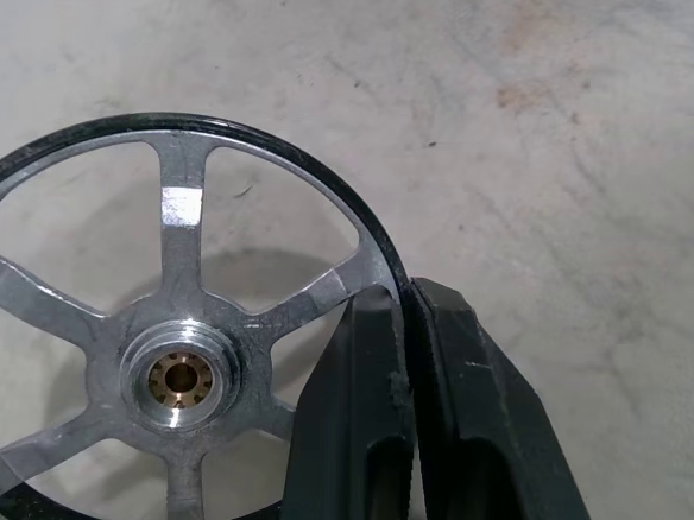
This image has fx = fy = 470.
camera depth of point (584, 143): 10.5 cm
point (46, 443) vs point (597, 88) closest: point (46, 443)
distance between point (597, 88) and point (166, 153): 9.6 cm
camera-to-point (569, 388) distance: 9.3 cm
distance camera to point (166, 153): 9.0 cm
